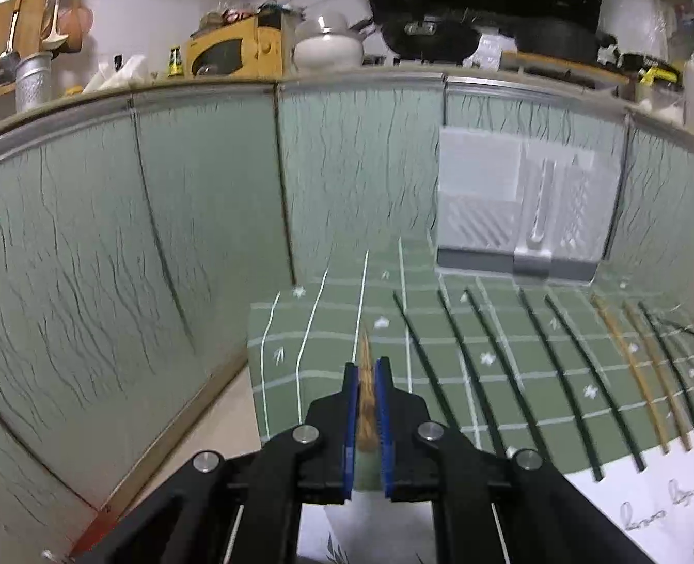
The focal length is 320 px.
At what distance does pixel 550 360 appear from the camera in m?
0.250

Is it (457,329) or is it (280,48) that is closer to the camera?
(457,329)

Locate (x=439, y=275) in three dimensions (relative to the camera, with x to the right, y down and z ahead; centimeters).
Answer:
(11.8, -0.9, 39.6)

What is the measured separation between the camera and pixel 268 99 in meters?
0.745

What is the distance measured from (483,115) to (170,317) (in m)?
0.809

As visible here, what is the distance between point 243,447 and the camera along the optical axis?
656mm

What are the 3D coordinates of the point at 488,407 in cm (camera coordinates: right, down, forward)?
(11.0, 9.8, 21.7)

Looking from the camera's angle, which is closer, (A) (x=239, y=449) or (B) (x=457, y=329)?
(B) (x=457, y=329)

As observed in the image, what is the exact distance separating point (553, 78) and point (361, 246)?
0.853m

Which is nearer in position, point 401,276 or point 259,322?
point 259,322

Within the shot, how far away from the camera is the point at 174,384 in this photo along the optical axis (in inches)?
24.18

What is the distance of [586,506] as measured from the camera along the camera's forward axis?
0.127ft

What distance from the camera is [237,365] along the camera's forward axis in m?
0.835

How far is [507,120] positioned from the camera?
0.577 metres

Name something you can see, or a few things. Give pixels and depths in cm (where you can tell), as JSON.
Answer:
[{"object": "white utensil rack", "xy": [519, 211], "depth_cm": 33.2}, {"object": "green checked tablecloth", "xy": [540, 396], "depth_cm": 21.8}, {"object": "brown wooden chopstick", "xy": [365, 361]}]

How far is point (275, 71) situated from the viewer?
89.2 cm

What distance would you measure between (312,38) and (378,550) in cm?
93.8

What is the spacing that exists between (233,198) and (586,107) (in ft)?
2.806
